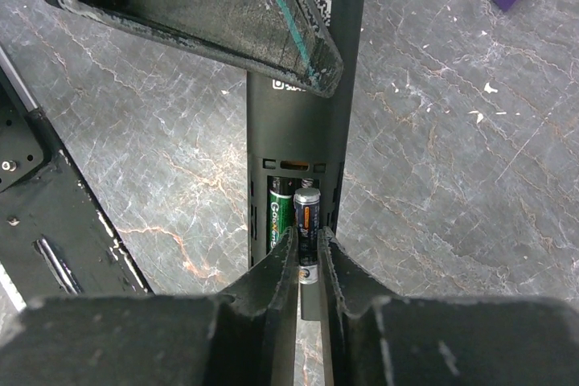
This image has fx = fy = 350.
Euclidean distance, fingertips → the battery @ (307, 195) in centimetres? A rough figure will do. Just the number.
2
